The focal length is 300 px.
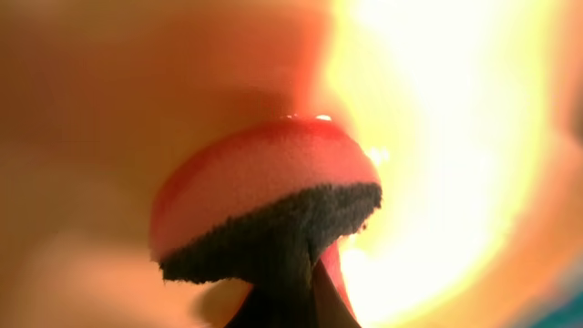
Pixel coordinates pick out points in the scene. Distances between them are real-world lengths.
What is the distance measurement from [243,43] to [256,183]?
36mm

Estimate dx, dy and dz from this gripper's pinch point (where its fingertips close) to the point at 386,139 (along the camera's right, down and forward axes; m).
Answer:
(0.032, -0.042, 0.001)

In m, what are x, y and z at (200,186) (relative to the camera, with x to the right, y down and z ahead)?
(-0.026, 0.006, 0.083)

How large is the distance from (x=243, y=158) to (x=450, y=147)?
0.238 ft

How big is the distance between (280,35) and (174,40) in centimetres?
2.6

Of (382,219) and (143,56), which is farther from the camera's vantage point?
(382,219)

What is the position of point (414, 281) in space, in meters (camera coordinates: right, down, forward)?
(0.056, 0.053, 0.134)

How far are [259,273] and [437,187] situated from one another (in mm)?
75

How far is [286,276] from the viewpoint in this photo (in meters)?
0.074

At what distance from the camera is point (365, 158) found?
9.6 cm

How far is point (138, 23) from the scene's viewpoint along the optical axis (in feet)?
0.213

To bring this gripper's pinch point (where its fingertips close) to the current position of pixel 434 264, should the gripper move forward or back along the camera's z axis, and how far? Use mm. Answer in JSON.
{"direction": "forward", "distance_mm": 35}

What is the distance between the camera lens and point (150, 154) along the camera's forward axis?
8.2cm

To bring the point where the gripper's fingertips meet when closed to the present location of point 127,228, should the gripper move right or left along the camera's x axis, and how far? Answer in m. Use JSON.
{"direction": "left", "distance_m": 0.050}

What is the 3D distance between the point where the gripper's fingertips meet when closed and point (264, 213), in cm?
3.0

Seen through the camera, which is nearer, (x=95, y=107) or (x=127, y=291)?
(x=95, y=107)

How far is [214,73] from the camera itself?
0.248 feet

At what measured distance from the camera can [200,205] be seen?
3.22 inches

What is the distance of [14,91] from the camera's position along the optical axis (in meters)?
0.066

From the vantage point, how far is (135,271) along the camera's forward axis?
0.098 m

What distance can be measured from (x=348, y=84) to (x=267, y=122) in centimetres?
2.6

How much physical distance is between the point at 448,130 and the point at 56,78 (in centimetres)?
11.3

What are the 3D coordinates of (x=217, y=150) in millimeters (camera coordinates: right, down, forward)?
(-21, -4, 84)

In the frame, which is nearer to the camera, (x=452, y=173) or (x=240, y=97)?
(x=240, y=97)

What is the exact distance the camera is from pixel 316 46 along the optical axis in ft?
0.256
